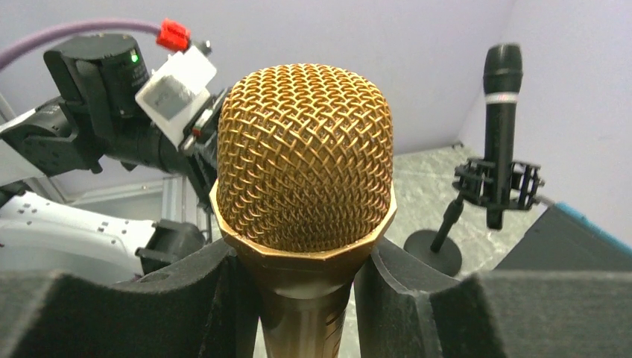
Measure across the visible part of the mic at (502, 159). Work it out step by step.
Actual size ≈ 23.1 cm
Opposite edges: (502, 227), (503, 44)
Size in the image = √((503 - 502)² + (227 - 44)²) = 183 px
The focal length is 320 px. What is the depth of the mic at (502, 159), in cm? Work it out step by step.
Depth = focal length · actual size / size in the image = 320 · 23.1 / 183 = 40.4 cm
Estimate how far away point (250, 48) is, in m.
0.606
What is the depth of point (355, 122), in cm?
6.8
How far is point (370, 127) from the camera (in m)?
0.070
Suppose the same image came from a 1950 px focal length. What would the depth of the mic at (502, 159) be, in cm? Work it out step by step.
Depth = focal length · actual size / size in the image = 1950 · 23.1 / 183 = 246.1 cm
